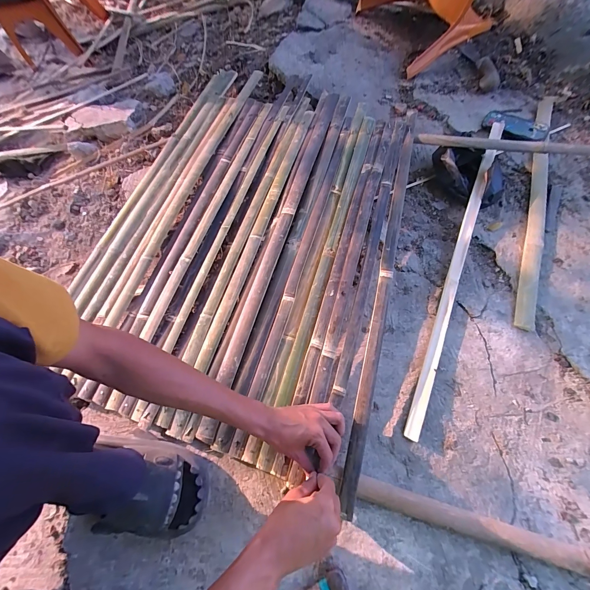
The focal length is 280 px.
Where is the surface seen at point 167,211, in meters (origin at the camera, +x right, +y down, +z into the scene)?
(-0.322, -0.211, 0.717)

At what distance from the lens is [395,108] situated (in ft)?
3.033

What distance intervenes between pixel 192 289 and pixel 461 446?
62.1 cm

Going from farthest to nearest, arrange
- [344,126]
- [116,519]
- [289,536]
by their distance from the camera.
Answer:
[344,126]
[116,519]
[289,536]

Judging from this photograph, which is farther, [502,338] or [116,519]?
[502,338]

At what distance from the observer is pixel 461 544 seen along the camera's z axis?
1.543 feet

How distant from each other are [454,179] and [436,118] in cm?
30.2

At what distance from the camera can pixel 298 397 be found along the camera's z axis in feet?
1.751

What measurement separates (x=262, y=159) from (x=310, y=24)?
0.657 meters

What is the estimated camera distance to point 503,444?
530 millimetres

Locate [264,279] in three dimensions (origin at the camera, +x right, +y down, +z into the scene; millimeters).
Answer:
(-67, -33, 622)

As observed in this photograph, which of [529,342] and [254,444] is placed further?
[529,342]

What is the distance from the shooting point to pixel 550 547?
45.0cm

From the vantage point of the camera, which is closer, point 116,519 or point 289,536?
point 289,536

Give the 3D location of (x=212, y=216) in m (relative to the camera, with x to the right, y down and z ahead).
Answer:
(-0.200, -0.190, 0.692)

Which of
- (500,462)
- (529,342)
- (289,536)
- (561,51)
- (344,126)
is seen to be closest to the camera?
(289,536)

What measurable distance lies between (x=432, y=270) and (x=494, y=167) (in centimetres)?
32.6

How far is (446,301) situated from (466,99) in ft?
2.483

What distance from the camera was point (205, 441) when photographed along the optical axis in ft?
1.711

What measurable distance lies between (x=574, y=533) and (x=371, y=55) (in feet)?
4.505

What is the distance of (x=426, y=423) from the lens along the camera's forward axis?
1.764 ft

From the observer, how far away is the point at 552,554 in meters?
0.445

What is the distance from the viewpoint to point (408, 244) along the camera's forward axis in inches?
27.93
